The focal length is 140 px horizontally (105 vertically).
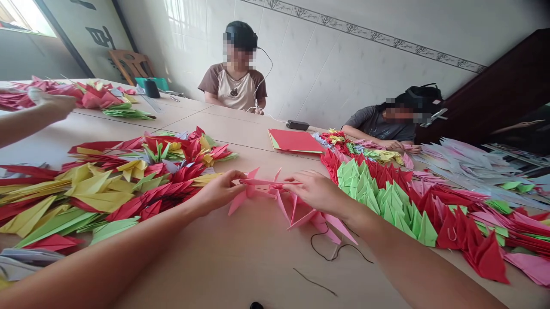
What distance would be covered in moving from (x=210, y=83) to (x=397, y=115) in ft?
4.297

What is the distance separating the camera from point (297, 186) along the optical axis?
256mm

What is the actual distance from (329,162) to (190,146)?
1.584 feet

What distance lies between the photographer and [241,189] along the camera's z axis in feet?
0.904

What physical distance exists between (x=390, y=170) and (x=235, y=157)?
1.919 feet

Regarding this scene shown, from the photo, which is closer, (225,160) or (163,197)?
(163,197)

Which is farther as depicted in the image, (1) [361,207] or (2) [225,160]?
(2) [225,160]

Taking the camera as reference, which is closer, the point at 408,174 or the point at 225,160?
the point at 225,160

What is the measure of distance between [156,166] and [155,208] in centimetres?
12.4

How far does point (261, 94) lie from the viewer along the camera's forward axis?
1.109 meters

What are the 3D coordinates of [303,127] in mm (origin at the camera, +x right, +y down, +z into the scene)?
(203, -225, 831)

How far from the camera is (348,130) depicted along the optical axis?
0.976m

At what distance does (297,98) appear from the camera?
5.749ft

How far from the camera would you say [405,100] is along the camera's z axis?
2.865 ft

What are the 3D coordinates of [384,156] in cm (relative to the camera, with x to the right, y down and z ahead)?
(61.2, 1.2, 72.9)

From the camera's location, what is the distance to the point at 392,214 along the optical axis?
344 mm

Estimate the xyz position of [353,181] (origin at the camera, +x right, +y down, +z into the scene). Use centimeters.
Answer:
(25.0, 10.5, 40.5)

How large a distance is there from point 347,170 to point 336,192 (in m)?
0.277

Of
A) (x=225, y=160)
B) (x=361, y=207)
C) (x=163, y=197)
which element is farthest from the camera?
(x=225, y=160)

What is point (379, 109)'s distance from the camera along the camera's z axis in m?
1.029

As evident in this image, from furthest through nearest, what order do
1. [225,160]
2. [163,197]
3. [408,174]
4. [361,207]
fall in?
[408,174]
[225,160]
[163,197]
[361,207]

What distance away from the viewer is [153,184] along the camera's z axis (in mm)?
275

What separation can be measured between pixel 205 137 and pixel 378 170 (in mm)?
635
